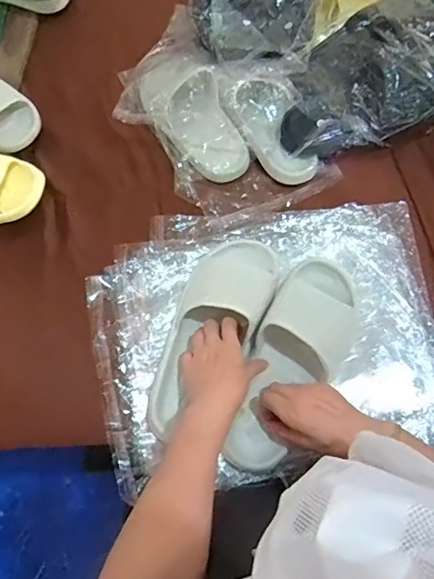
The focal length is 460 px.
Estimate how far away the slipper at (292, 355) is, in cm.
58.6
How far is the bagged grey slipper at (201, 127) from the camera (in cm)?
72.4
